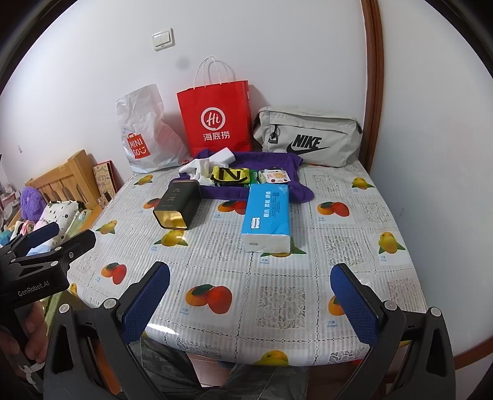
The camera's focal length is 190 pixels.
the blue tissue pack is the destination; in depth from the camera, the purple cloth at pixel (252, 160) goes closer
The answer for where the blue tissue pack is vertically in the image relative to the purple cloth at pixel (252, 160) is down.
